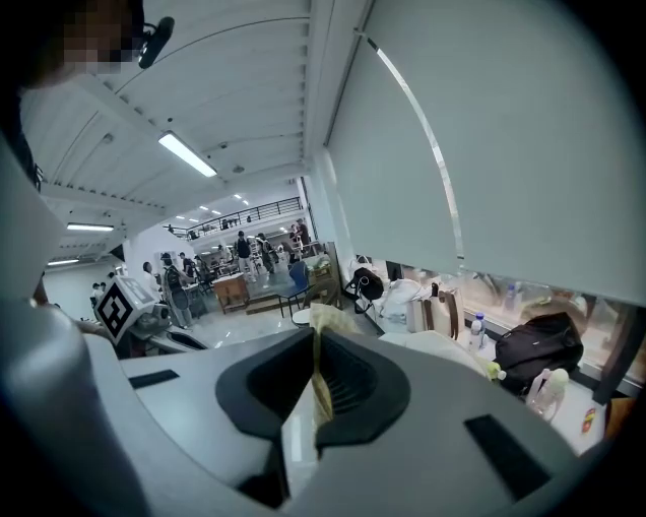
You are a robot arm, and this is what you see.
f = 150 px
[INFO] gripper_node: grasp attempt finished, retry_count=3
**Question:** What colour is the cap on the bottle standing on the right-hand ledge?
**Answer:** The bottle's cap is blue.

**Question:** Which is farther away in this picture, the spot at pixel (x=351, y=150) or the spot at pixel (x=316, y=160)?
**Answer:** the spot at pixel (x=316, y=160)

**Question:** How far would I have to move to get from the spot at pixel (x=453, y=258) to the spot at (x=326, y=320) in a straight line?
**Answer:** about 0.89 metres

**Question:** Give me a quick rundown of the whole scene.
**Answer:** A wrist-view shot of a gripper holding a pale yellowish piece of material in a big white indoor space. Bags and bottles sit along a ledge by the window blinds on the right, and people are standing around further back. There's an upper level with a railing in the background.

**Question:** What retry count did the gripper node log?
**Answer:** 3 retries

**Question:** In terms of distance to the camera, which is greater: the spot at pixel (x=297, y=171) or the spot at pixel (x=453, y=258)?
**Answer:** the spot at pixel (x=297, y=171)

**Question:** Which of the spot at (x=326, y=320) and the spot at pixel (x=222, y=124) is the camera farther from?
**Answer:** the spot at pixel (x=222, y=124)

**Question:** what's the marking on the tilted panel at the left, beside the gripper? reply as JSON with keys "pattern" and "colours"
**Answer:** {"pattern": "diamond outline made of blocky segments", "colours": ["black", "white"]}

